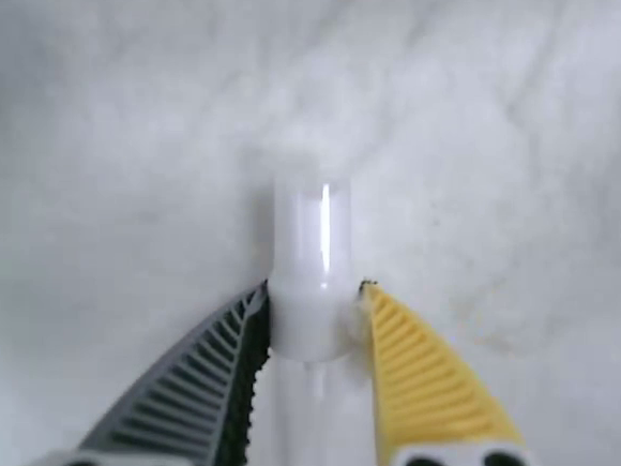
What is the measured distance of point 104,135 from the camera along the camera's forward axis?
13.6 centimetres

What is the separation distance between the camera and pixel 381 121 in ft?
0.453

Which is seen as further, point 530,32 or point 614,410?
point 614,410

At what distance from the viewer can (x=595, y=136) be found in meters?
0.141

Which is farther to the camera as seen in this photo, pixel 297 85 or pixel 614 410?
pixel 614 410

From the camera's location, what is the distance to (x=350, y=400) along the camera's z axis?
0.156m

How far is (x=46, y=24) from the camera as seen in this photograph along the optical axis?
0.129 m

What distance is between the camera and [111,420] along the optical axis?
0.087 metres

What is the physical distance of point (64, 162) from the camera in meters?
0.138

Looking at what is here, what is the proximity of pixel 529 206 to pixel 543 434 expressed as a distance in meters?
0.079

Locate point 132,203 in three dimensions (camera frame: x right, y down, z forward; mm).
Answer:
(-52, -9, 141)

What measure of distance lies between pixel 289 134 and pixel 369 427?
98 mm

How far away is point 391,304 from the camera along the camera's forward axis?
0.120 m

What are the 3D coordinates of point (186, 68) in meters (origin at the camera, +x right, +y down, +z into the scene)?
(-0.034, -0.045, 0.133)

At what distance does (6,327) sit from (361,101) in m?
0.125

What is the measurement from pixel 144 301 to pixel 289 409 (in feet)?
0.188

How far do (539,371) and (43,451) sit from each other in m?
0.163

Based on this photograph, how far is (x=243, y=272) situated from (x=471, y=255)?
0.230 ft

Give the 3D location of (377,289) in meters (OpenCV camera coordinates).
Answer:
(0.018, 0.015, 0.126)

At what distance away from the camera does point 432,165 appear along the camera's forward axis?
0.464 ft
